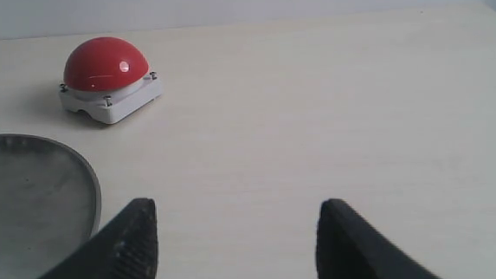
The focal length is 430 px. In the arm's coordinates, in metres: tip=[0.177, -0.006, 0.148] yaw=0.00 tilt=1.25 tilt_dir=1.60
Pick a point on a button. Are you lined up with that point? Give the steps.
Button: pixel (106, 65)
Spot straight below the gripper: below the picture
Error right in the picture ≈ -0.138 m
Error up in the picture ≈ 0.290 m
Picture right, in the arm's axes = (cos(yaw), sin(yaw)) = (cos(0.00), sin(0.00)) = (1.000, 0.000)
Picture up, in the arm's axes = (-sin(yaw), cos(yaw)) = (0.000, 1.000)
Move = error right × picture right + error up × picture up = -0.138 × (1.000, 0.000) + 0.290 × (0.000, 1.000) = (-0.138, 0.290) m
New position = tip + move = (0.177, -0.006) + (-0.138, 0.290) = (0.039, 0.284) m
Length of the move = √((-0.138)² + 0.290²) = 0.321 m
Lined up (within 0.02 m)? 0.321 ≥ 0.02, so no
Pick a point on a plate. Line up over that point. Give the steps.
Plate: pixel (12, 197)
Spot straight below the gripper: below the picture
Error right in the picture ≈ -0.201 m
Error up in the picture ≈ 0.166 m
Picture right, in the arm's axes = (cos(yaw), sin(yaw)) = (cos(0.00), sin(0.00)) = (1.000, 0.000)
Picture up, in the arm's axes = (-sin(yaw), cos(yaw)) = (0.000, 1.000)
Move = error right × picture right + error up × picture up = -0.201 × (1.000, 0.000) + 0.166 × (0.000, 1.000) = (-0.201, 0.166) m
New position = tip + move = (0.177, -0.006) + (-0.201, 0.166) = (-0.024, 0.160) m
Length of the move = √((-0.201)² + 0.166²) = 0.261 m
Lined up before moving (within 0.02 m)? 0.261 ≥ 0.02, so no
